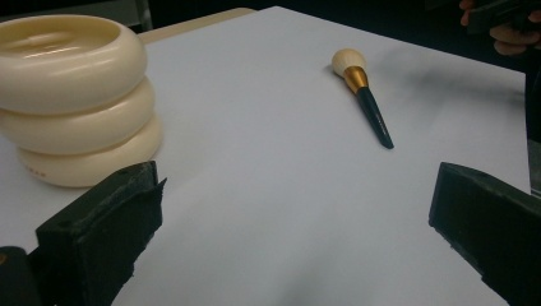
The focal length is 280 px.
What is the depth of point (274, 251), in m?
0.183
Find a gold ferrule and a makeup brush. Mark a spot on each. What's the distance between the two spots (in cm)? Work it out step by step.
Gold ferrule: pixel (355, 77), depth ≈ 35.1 cm
Makeup brush: pixel (348, 60), depth ≈ 36.9 cm
Offset across the image ≈ 2.7 cm
Depth offset = 36.9 - 35.1 = 1.8 cm
Total distance = √(offset across the image² + depth offset²) = √(2.7² + 1.8²) = 3.2 cm
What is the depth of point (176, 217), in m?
0.194
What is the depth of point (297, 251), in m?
0.184
